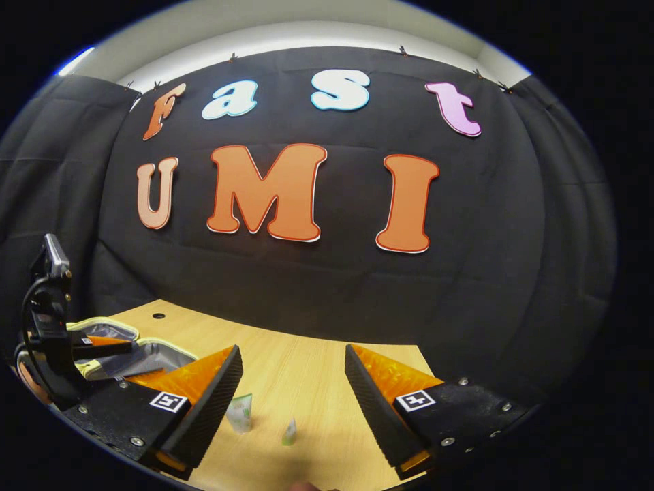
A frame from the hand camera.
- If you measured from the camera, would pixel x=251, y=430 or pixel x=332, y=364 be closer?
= pixel x=251, y=430
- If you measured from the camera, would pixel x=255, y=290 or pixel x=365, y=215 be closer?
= pixel x=365, y=215
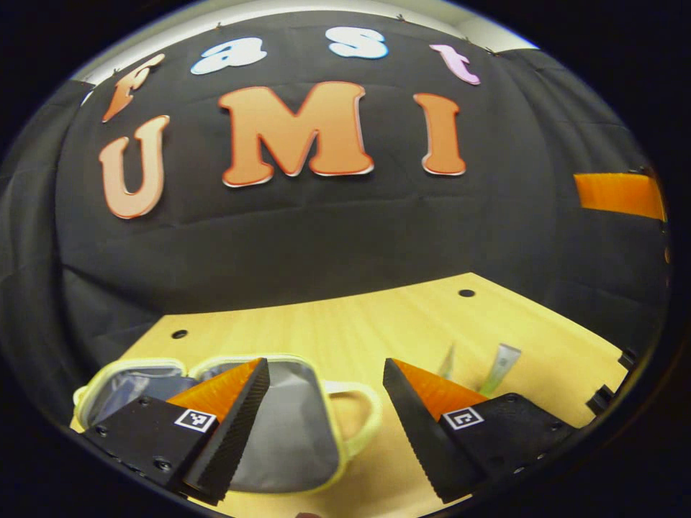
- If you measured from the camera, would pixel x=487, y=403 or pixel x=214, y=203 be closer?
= pixel x=487, y=403
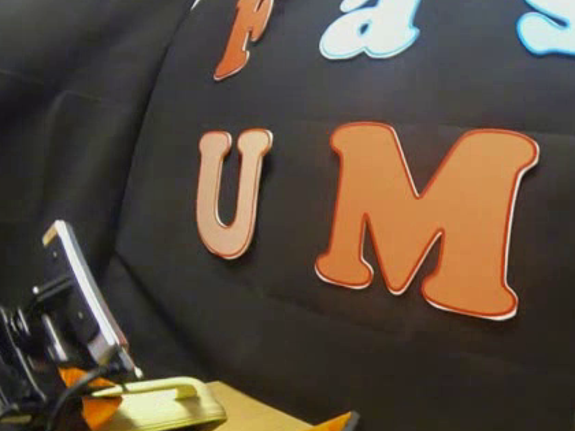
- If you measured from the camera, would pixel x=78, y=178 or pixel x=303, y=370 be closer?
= pixel x=303, y=370
